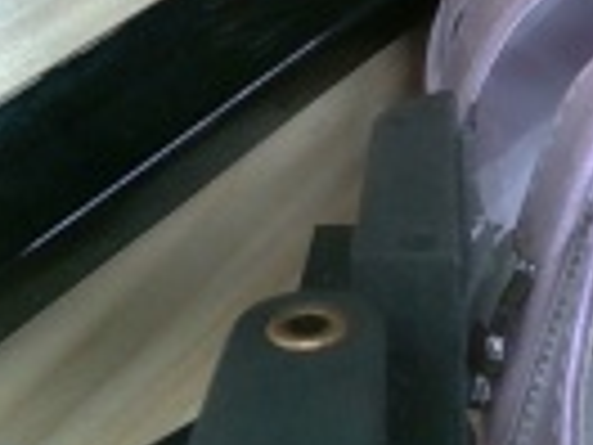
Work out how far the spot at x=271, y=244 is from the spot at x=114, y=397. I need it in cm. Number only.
3.2
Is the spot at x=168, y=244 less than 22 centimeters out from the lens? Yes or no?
Yes.
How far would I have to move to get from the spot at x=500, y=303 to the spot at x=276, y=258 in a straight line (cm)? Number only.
7.7
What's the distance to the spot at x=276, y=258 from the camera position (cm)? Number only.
15.6
